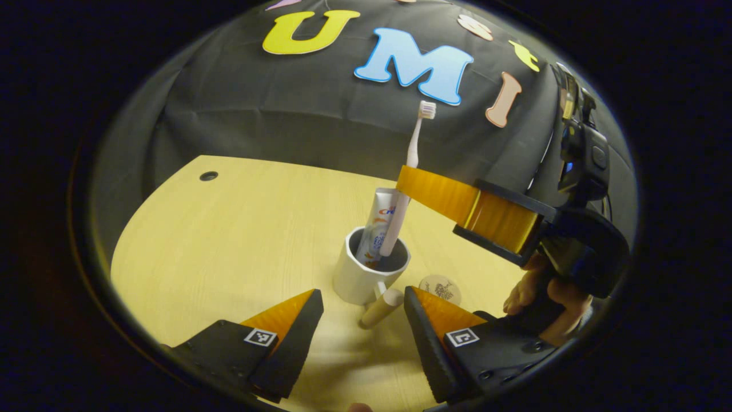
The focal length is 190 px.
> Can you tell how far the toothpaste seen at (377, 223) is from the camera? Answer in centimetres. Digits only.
18.6
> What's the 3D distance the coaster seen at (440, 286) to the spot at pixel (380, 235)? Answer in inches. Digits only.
9.2
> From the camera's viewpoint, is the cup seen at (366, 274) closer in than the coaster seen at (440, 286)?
yep
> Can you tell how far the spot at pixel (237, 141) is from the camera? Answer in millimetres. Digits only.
509
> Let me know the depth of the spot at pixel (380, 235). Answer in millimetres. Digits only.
192
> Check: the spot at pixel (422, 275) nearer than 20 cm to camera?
nope
